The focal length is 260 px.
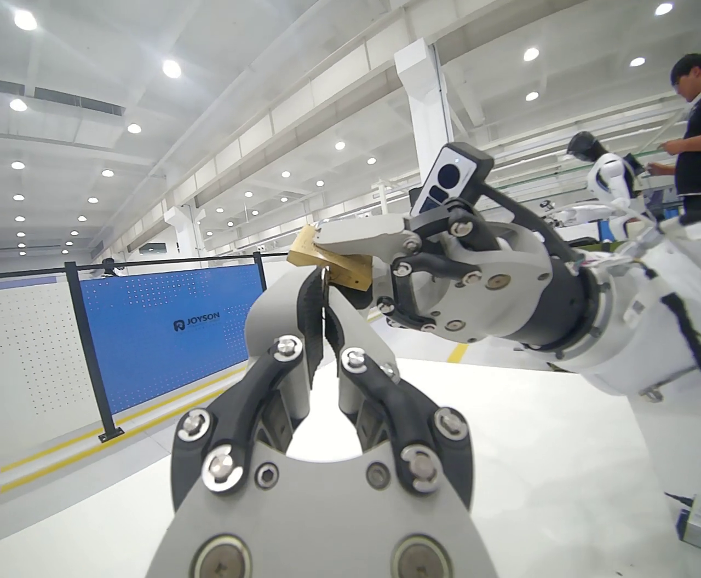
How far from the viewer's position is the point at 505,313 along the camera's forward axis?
14.3 cm

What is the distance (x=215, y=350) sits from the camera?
2280 mm

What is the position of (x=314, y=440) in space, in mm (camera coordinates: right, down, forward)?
(-28, 239, 416)

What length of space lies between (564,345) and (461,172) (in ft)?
0.436

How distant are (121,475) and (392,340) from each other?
2428 mm

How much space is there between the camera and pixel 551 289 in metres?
0.134

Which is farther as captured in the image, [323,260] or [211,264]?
[211,264]

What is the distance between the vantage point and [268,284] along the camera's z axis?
2.788 metres

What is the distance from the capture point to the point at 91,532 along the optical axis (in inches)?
10.81

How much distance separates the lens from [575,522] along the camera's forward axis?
0.697ft

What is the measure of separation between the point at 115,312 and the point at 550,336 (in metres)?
2.274

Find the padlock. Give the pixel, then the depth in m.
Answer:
(323, 258), 0.135 m

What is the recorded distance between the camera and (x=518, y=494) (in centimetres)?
25.6

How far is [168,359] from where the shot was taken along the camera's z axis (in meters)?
1.983

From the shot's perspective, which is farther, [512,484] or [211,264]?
[211,264]

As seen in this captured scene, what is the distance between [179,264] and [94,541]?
2.209 metres

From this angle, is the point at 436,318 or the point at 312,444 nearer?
the point at 436,318

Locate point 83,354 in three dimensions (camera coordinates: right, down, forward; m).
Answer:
(-1.591, 0.405, 1.588)

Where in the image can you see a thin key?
[327,281]
